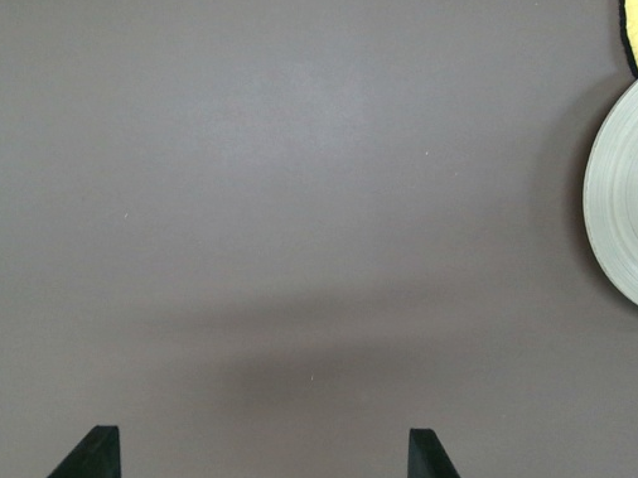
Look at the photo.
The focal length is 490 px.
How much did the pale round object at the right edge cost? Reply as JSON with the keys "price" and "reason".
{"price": null, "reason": "The photo can't show what it cost."}
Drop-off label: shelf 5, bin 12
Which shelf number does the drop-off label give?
Shelf 5
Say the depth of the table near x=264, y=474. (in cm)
About 57.1 cm.
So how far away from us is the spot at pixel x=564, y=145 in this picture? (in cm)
That's 54.9 cm.
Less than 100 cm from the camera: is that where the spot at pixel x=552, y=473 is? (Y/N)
Y.
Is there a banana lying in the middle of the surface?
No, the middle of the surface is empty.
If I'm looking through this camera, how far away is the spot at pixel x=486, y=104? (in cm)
54.2 cm from the camera.
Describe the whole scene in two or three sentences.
A mostly bare, grey-brown surface fills the view, with soft shadows across it. A pale round object with fine circular lines is cut off by the right edge, and a bit of something yellow with a black border shows above it. Two dark gripper fingertips poke in from the bottom.
